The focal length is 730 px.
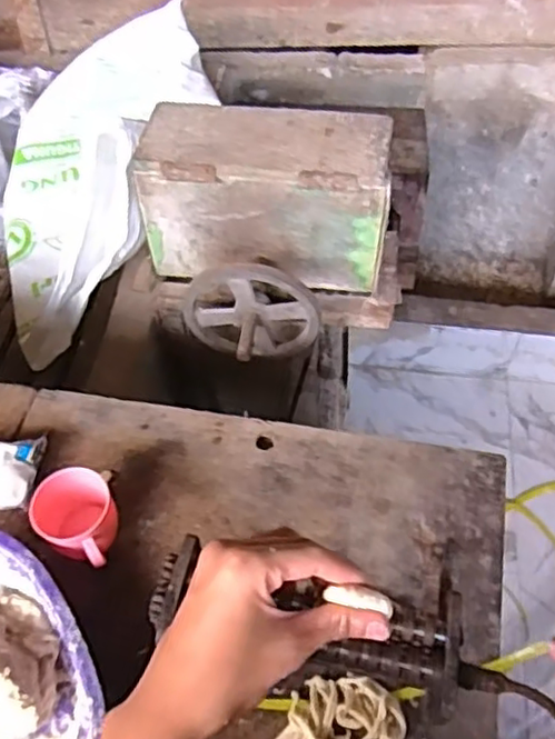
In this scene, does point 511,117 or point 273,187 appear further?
point 511,117

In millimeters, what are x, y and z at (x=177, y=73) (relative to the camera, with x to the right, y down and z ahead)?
(-211, -624, 1514)

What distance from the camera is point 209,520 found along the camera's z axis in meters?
0.74

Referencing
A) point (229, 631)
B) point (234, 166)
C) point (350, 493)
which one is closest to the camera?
point (229, 631)

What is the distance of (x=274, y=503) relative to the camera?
74.9 cm

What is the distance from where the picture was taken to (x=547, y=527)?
5.271ft

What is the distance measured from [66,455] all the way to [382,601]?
488mm

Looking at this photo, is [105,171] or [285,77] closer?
[105,171]

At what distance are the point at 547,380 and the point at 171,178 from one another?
46.78 inches

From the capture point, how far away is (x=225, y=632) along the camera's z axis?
14.48 inches

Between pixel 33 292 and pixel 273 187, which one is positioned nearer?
pixel 273 187

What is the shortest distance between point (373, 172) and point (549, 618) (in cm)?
102.9

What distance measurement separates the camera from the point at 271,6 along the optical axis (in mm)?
1632

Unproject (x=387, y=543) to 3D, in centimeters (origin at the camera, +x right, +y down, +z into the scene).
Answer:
(10.7, 17.0, 71.7)

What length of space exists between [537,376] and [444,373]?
0.22 metres

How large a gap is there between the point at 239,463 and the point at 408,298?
1062 millimetres

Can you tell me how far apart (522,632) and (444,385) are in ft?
1.96

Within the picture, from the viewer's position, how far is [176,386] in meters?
1.26

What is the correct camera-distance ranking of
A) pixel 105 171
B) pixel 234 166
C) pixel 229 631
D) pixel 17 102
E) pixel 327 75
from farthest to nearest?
1. pixel 327 75
2. pixel 17 102
3. pixel 105 171
4. pixel 234 166
5. pixel 229 631

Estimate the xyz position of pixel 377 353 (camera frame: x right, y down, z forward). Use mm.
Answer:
(250, -39, 1821)

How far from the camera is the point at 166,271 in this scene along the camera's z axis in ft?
3.80

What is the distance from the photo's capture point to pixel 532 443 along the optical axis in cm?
171.1

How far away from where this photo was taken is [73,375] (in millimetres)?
1307
